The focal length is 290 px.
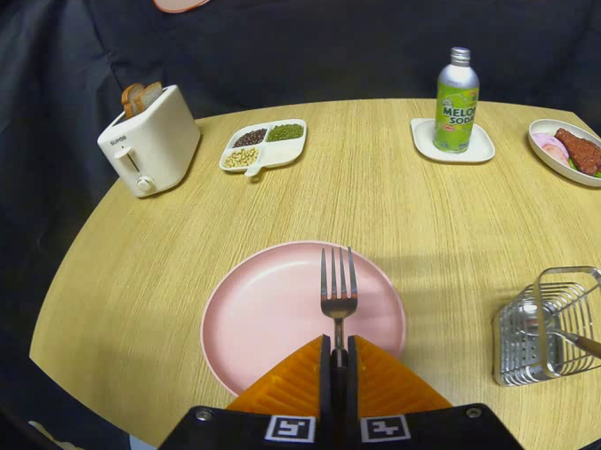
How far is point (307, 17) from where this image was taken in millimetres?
497

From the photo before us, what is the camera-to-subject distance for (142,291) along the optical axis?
339mm

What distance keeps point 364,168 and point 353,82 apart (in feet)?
1.193

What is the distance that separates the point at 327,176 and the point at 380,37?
1.391 ft

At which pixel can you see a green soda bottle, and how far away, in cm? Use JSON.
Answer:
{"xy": [456, 105], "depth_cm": 32.1}

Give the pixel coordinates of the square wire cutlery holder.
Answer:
(550, 326)

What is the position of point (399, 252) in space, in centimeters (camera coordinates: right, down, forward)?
(10.9, 3.5, 30.7)

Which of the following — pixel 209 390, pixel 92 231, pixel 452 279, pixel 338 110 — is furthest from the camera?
pixel 338 110

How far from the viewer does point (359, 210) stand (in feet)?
1.193

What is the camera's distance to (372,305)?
260 millimetres

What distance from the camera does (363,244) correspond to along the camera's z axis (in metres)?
0.326

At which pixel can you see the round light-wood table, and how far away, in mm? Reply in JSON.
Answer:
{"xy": [386, 193], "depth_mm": 376}

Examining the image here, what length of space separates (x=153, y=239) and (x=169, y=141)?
191mm

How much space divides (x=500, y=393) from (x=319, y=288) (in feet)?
0.709

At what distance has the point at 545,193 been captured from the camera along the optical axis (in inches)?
11.92

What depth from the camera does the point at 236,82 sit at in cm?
69.9

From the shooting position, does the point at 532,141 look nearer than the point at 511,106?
Yes

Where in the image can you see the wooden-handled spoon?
(599, 352)

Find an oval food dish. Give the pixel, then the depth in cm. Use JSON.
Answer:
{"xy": [572, 152], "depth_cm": 30.6}

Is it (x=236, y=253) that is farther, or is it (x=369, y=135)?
(x=369, y=135)

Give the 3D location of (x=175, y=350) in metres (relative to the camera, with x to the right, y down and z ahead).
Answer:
(-0.143, 0.156, 0.273)

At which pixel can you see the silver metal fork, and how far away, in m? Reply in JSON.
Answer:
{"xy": [342, 297], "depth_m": 0.173}

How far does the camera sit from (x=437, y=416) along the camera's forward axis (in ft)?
0.195
